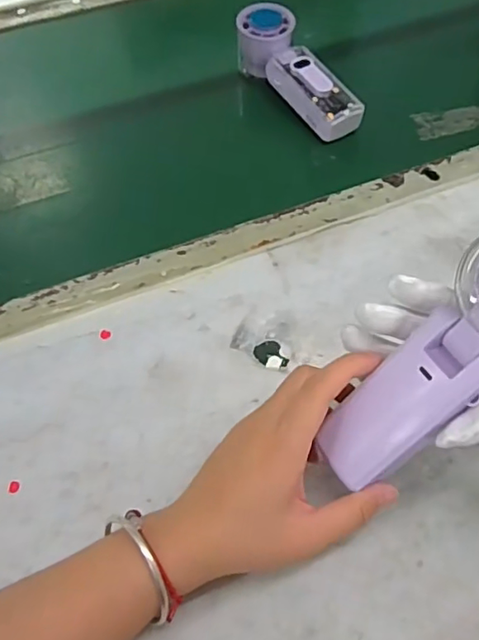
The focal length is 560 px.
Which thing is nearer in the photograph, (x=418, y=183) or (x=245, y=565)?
(x=245, y=565)

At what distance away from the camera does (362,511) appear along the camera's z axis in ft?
0.960

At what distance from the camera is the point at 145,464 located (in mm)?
363

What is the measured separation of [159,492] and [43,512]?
73 mm

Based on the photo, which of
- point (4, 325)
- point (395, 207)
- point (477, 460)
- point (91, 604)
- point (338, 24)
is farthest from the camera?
point (338, 24)

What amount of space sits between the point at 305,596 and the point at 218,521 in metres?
0.076

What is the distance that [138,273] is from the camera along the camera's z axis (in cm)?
46.4

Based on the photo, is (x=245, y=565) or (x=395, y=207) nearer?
(x=245, y=565)

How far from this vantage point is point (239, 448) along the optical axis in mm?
294

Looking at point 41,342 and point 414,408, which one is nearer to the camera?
point 414,408

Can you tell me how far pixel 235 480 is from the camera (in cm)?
28.4

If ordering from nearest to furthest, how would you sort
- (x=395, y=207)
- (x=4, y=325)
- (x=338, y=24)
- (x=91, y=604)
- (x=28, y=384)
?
(x=91, y=604), (x=28, y=384), (x=4, y=325), (x=395, y=207), (x=338, y=24)

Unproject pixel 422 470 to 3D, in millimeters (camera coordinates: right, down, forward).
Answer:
(118, 97, 355)

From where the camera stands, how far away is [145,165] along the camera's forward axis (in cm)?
65.5

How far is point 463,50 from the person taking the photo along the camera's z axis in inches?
28.88

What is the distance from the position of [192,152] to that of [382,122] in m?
0.299

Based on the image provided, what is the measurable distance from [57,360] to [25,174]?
23.2 cm

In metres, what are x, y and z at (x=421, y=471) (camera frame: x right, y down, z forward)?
(0.118, 0.098, 0.355)

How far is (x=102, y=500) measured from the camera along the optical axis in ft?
1.146

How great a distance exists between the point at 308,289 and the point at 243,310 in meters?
0.054

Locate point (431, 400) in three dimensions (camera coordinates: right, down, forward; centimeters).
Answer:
(9.6, 4.0, 27.7)

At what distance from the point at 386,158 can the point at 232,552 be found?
0.669 m

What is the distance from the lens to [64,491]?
35.4 cm
